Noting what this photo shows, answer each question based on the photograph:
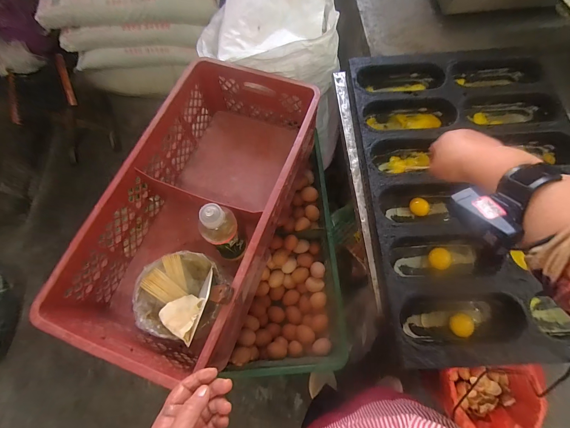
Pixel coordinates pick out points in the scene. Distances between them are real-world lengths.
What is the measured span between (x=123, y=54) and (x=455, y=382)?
193.0cm

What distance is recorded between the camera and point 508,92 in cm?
56.1

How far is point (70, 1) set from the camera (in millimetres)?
1207

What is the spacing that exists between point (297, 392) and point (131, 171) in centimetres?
97.1

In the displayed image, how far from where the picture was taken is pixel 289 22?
70.8cm

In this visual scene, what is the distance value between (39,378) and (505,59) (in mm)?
1686

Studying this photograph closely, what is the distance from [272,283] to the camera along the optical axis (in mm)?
786

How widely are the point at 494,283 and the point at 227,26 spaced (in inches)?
32.28

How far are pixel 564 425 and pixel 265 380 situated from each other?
0.993 metres

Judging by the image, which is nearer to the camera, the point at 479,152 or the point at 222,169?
the point at 479,152

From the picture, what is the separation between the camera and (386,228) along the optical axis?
1.556 ft

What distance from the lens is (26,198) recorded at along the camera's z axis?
1367 millimetres

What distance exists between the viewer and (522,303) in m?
0.418

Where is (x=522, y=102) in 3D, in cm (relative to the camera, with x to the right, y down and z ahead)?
(48.7, -22.9, 57.8)

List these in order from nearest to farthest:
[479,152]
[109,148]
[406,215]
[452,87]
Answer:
[479,152] → [406,215] → [452,87] → [109,148]

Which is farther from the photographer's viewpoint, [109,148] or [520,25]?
[109,148]

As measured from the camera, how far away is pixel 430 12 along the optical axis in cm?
75.8

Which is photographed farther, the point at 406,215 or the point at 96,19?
the point at 96,19

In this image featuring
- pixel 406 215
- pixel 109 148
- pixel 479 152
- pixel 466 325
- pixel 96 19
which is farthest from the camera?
pixel 109 148

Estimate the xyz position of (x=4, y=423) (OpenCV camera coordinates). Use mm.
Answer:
(-1027, 768, 1029)

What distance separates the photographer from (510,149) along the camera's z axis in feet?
1.021

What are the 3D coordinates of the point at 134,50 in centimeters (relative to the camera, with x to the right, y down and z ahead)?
(-73.5, -79.8, 137.5)

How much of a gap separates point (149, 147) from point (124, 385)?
0.999m
